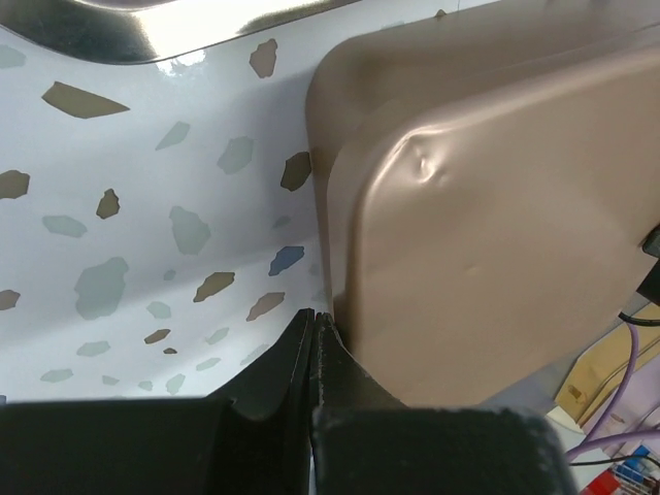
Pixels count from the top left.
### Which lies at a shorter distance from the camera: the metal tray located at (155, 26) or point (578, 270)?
The metal tray located at (155, 26).

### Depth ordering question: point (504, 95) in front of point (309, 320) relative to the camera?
Yes.

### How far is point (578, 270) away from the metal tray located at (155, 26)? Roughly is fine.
About 179 mm.

